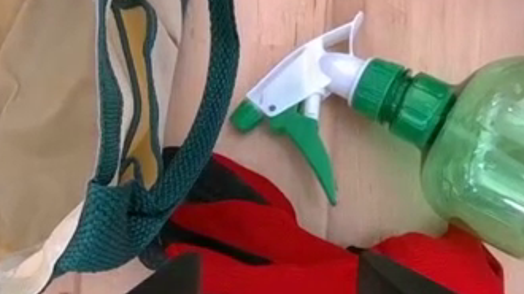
Q1. Asked which side of the red gloves at column 280, row 282 the green spray bottle at column 502, row 139 is on, which answer would be the truth, right or left?
A1. Right

Q2. In a y-up frame laid over the photo, is the y component of the offset vector from the green spray bottle at column 502, row 139 toward the red gloves at column 280, row 282 negative or positive?
A2. Negative

Q3. Scanning the photo bottom row first and moving up, which gets encountered later, the red gloves at column 280, row 282 or the green spray bottle at column 502, row 139?
A3. The green spray bottle

Q4. Which side of the image, left or right, is nearer to the green spray bottle at column 502, row 139?
A4. Right

